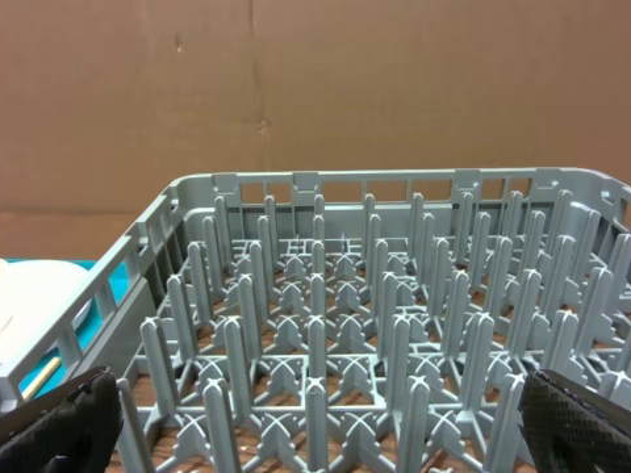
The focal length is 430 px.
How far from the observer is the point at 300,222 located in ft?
1.673

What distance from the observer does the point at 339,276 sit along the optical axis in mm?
456

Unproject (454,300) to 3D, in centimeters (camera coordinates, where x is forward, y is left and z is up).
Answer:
(32.0, -10.5, -4.8)

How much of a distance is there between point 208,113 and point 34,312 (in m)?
0.319

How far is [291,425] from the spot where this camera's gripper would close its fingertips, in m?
0.197

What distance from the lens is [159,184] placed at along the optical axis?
63.5 centimetres

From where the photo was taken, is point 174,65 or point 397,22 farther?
point 174,65

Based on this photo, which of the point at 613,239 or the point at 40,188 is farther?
the point at 40,188

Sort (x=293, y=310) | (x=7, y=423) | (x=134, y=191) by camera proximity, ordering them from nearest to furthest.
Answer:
(x=7, y=423) < (x=293, y=310) < (x=134, y=191)

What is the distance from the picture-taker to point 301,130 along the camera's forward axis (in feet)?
1.899

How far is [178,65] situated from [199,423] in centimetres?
46.1

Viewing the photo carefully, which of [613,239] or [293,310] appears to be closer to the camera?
[293,310]

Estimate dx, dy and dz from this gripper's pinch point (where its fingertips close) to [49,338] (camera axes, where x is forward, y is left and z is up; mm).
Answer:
(154, 156, -25)

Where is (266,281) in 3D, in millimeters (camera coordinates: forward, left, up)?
(414, 47, -44)

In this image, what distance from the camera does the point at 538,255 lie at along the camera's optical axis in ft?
1.484

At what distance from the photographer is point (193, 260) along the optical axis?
0.376 m

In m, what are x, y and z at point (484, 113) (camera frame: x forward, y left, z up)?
(0.548, -0.220, 0.160)

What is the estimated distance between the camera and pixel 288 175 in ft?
1.613

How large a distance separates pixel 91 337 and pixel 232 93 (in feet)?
1.184

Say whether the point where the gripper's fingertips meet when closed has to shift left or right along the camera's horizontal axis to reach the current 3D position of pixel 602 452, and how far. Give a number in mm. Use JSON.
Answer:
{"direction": "right", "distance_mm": 46}

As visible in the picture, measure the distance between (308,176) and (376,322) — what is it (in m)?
0.194

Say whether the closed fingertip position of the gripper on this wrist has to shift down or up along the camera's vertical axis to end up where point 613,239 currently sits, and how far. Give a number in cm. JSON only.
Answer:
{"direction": "up", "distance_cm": 3.1}

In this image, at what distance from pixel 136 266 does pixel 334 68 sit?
13.59 inches

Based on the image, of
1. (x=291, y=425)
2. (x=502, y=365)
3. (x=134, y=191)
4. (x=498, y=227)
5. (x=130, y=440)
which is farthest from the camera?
(x=134, y=191)

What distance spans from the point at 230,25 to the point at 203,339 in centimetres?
38.6

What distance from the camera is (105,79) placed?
57.4 centimetres

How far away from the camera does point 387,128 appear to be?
22.34 inches
